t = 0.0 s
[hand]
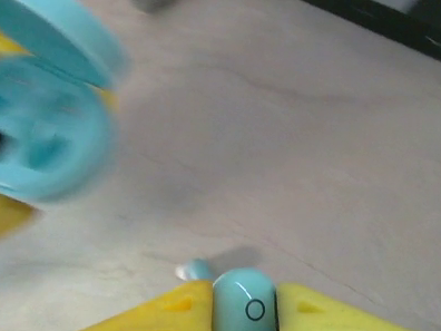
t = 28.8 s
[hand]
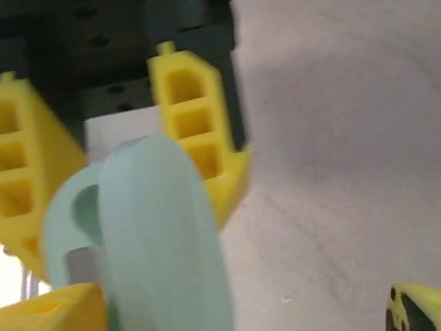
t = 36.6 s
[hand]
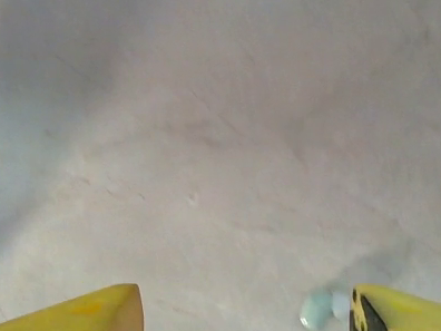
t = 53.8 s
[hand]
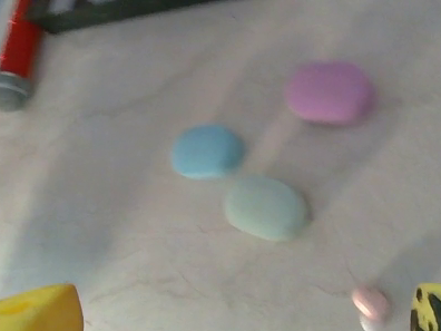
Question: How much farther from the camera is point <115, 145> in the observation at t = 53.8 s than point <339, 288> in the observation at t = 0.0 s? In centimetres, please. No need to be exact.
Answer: 14 cm

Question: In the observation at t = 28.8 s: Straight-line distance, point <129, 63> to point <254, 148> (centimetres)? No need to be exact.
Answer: Roughly 26 cm

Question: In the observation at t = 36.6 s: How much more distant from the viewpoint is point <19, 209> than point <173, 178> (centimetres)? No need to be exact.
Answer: Roughly 7 cm

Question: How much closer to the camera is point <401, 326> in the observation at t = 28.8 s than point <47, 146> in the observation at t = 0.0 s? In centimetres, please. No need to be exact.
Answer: 4 cm

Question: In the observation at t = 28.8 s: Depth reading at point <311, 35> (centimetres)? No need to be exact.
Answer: Roughly 47 cm

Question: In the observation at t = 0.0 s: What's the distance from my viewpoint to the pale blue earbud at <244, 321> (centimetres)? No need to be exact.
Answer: Roughly 9 cm

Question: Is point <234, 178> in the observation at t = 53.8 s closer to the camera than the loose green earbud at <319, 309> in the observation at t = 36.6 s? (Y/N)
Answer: N

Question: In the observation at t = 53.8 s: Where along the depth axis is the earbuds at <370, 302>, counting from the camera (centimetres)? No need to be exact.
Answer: Roughly 26 cm

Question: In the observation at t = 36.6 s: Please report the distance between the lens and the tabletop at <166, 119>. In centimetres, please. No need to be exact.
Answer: Roughly 29 cm

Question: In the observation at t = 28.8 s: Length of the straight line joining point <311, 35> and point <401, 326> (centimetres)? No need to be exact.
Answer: Roughly 43 cm

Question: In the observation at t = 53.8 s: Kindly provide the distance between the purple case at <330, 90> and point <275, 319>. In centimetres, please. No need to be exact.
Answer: Roughly 16 cm

